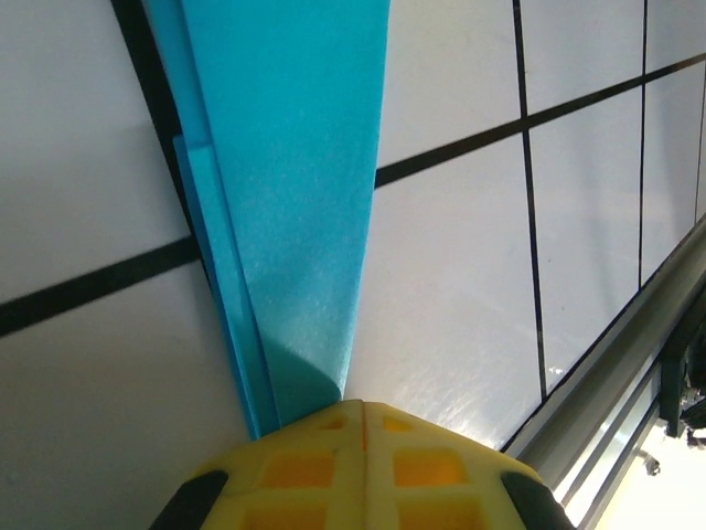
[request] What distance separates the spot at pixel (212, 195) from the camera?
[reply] 6.7 cm.
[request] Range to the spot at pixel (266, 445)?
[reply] 7.3 cm.
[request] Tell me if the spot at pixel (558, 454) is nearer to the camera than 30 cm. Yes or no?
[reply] Yes.
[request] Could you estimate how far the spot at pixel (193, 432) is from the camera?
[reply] 7.3 cm.
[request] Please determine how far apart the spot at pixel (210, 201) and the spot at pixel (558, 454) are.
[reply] 17.4 cm.
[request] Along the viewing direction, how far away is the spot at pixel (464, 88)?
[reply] 10.7 cm.
